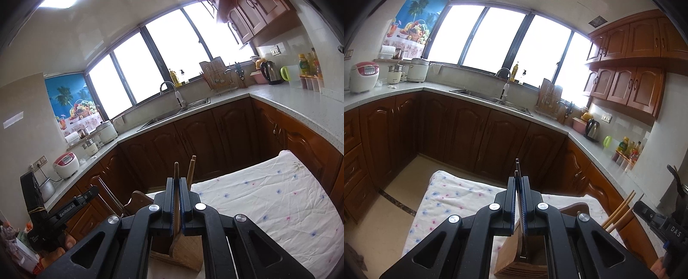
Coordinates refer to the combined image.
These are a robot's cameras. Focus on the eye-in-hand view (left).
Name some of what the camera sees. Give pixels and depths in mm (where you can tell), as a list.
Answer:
- wooden spoon (176,169)
- floral cloth (268,203): 223 mm

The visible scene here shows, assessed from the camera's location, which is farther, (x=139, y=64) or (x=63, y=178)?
(x=139, y=64)

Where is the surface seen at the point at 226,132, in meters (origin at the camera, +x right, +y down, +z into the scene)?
(0.436, -0.122, 1.051)

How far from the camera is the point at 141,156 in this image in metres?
1.363

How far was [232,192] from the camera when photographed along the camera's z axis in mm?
311

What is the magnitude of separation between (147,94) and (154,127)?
0.865 metres

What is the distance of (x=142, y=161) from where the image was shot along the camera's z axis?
139.5 cm

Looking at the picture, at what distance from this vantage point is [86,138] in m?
1.423

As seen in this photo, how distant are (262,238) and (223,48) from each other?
72.54 inches

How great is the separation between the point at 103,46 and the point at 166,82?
1296 millimetres

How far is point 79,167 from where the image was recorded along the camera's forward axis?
101.6 cm

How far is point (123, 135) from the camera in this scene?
1.552m

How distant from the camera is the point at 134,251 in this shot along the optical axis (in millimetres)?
44

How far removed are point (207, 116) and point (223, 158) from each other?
0.425 metres

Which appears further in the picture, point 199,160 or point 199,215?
point 199,160

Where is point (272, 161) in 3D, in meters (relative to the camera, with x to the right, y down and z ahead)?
(0.300, 0.043, 0.321)

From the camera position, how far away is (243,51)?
1.170m

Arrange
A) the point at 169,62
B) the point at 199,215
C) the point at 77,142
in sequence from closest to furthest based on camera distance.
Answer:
the point at 199,215, the point at 77,142, the point at 169,62
